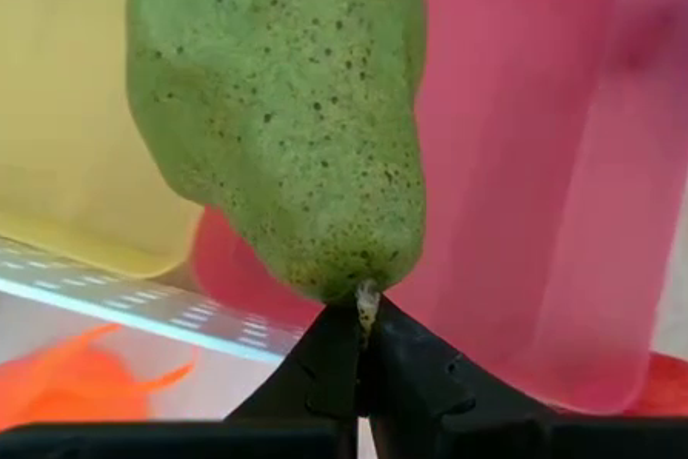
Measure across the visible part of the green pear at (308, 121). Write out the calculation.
Actual span ≈ 6.2 cm
Edge pixels: (136, 121), (413, 121)
Apparent span = 413 - 136 = 277 px
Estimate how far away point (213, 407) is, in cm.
24.3
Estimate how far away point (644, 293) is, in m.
0.213
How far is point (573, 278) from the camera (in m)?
0.260
